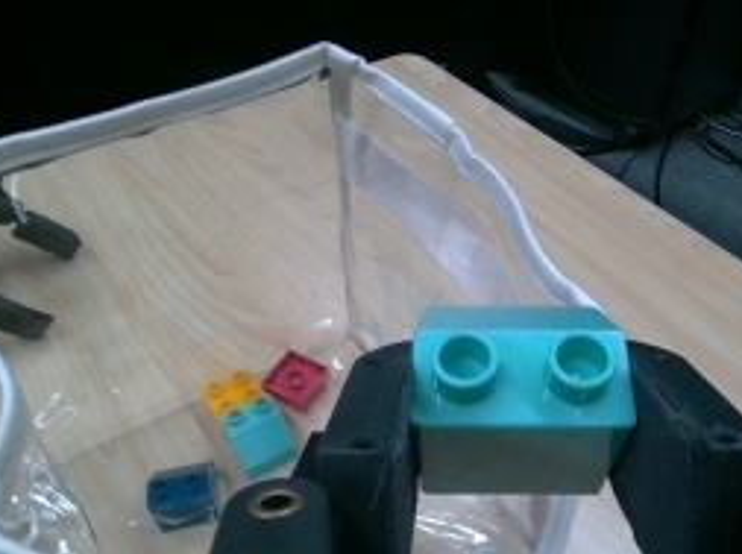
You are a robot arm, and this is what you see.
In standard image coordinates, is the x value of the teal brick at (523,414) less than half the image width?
no

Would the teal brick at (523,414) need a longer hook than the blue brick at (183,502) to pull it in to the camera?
no

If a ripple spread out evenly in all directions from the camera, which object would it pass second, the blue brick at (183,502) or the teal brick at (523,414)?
the blue brick

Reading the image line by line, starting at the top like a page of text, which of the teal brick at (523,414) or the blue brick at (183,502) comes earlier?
the teal brick

